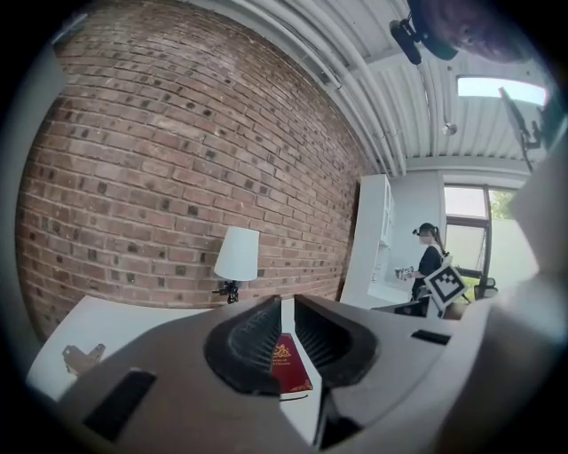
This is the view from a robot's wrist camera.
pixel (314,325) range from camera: 0.079 metres
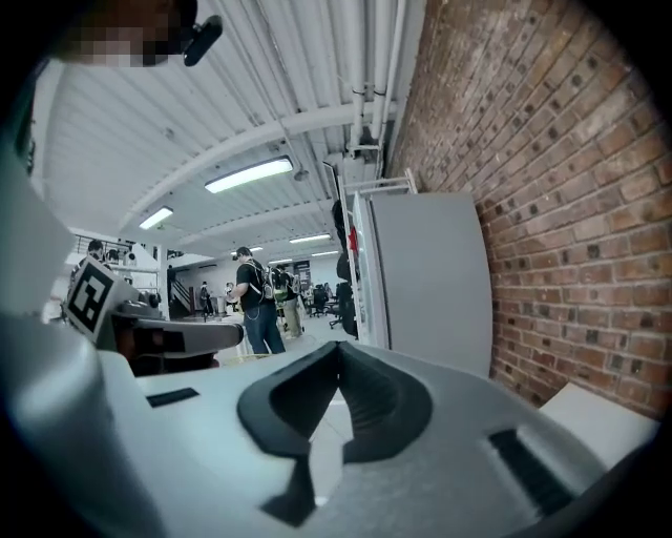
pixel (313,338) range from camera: 3.179 metres
